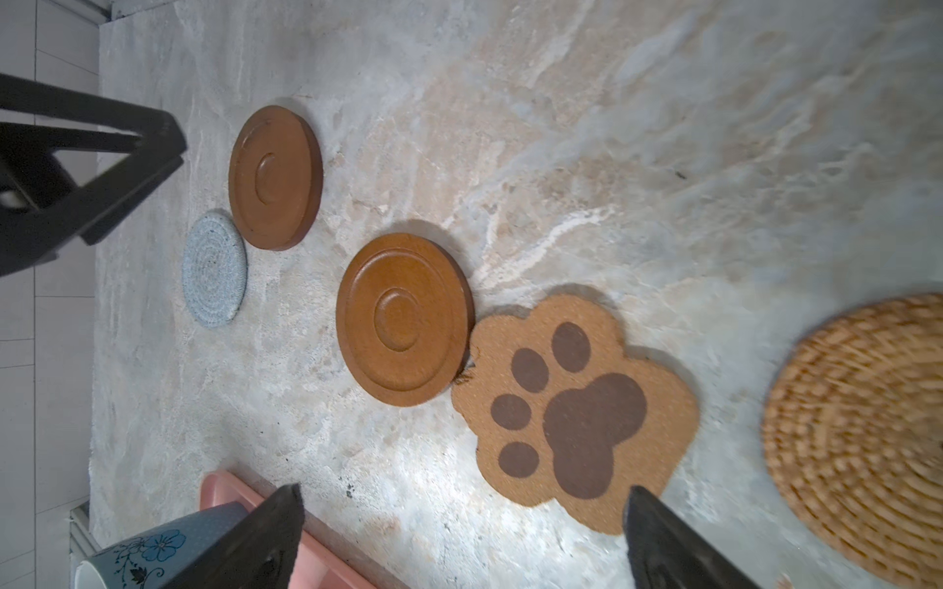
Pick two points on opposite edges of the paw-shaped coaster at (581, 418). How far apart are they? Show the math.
Actual size ≈ 10.6 cm
Edges: (495, 488), (623, 350)
Size in pixels = sqrt((623 - 495)^2 + (488 - 350)^2) = 188 px
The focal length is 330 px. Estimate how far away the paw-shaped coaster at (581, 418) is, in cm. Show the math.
Depth = focal length * actual size / size in pixels = 330 * 10.6 / 188 = 18.6 cm
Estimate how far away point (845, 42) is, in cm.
13.1
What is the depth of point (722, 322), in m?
0.152
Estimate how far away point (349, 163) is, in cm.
25.1
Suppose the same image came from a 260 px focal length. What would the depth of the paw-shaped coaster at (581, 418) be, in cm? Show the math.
Depth = focal length * actual size / size in pixels = 260 * 10.6 / 188 = 14.7 cm
